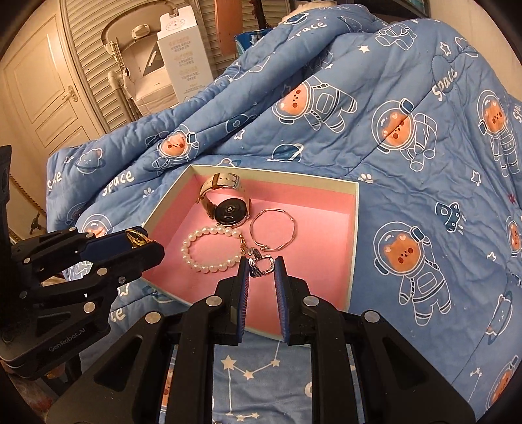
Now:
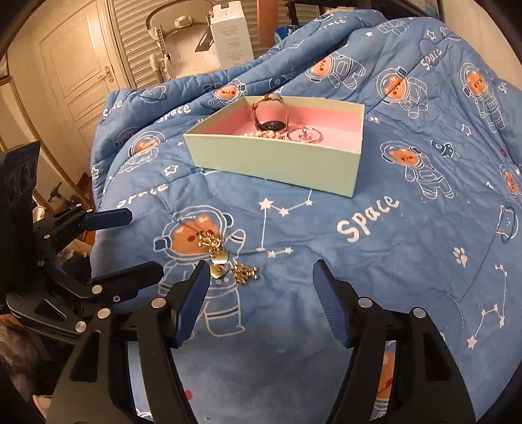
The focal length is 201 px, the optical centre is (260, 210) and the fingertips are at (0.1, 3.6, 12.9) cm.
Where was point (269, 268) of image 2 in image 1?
out of view
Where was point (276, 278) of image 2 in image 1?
out of view
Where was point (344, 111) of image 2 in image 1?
[327, 192]
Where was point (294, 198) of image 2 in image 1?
[259, 357]
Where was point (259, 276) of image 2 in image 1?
out of view
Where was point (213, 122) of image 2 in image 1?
[155, 219]
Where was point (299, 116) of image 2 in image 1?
[266, 192]
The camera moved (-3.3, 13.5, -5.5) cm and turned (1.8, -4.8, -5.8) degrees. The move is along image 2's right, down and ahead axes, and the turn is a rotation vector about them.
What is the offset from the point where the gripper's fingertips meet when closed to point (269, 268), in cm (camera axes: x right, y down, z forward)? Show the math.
Match in image 1: out of view, so can't triangulate
Estimated depth: about 14.0 cm
Right of the camera = (x - centre x) * depth / focal length = (269 - 260) * 14.0 / 201 = 0.6 cm
Down from the camera = (y - centre y) * depth / focal length = (268 - 210) * 14.0 / 201 = 4.0 cm
From the fingertips = (right, down, depth) - fingertips = (0.6, 4.0, 14.0) - (0.1, 3.6, 12.9) = (0.5, 0.4, 1.1) cm
Would closing now pinch that exact spot? maybe
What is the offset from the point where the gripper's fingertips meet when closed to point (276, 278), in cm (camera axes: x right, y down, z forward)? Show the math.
Match in image 1: out of view, so can't triangulate
Estimated depth: about 13.5 cm
Right of the camera = (x - centre x) * depth / focal length = (276 - 260) * 13.5 / 201 = 1.1 cm
Down from the camera = (y - centre y) * depth / focal length = (278 - 210) * 13.5 / 201 = 4.6 cm
From the fingertips = (right, down, depth) - fingertips = (1.1, 4.6, 13.5) - (0.1, 3.6, 12.9) = (1.0, 1.0, 0.6) cm
Would closing now pinch that exact spot? maybe
